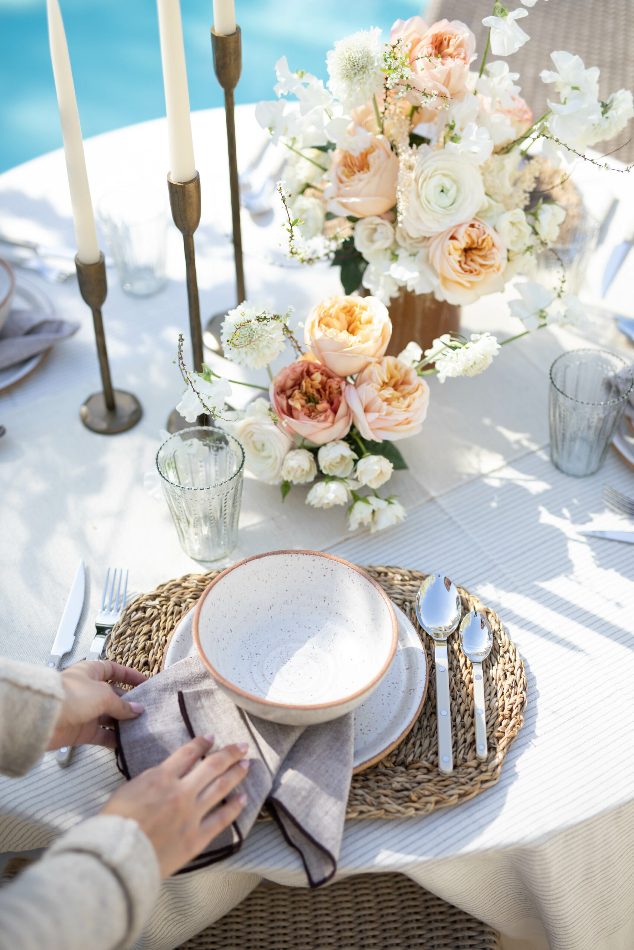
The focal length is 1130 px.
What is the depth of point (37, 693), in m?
0.868
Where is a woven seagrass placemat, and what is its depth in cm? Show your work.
Location: (418, 748)
Endpoints: (124, 611), (510, 745)
Size in the image = sqrt((510 - 124)^2 + (745 - 611)^2) = 409 px
True size ≈ 35.8 cm
Distance from the camera = focal length * true size / size in the image = 1130 * 35.8 / 409 = 98.9 cm
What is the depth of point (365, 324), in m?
1.117
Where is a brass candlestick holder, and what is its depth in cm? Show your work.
Location: (227, 83)
Endpoints: (221, 353), (236, 29)
Size in the image = sqrt((236 - 221)^2 + (353 - 29)^2) = 324 px
True size ≈ 35.9 cm
Distance from the camera = focal length * true size / size in the image = 1130 * 35.9 / 324 = 125.2 cm
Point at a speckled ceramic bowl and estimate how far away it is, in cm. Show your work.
Location: (295, 635)
Endpoints: (194, 625), (395, 646)
Size in the image = sqrt((395 - 194)^2 + (646 - 625)^2) = 202 px
True size ≈ 17.9 cm
Distance from the camera = focal length * true size / size in the image = 1130 * 17.9 / 202 = 100.1 cm
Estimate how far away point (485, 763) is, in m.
0.957
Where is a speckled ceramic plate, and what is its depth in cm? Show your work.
Location: (377, 707)
Endpoints: (168, 644), (421, 707)
Size in the image = sqrt((421 - 168)^2 + (707 - 644)^2) = 261 px
True size ≈ 22.6 cm
Distance from the camera = focal length * true size / size in the image = 1130 * 22.6 / 261 = 97.8 cm
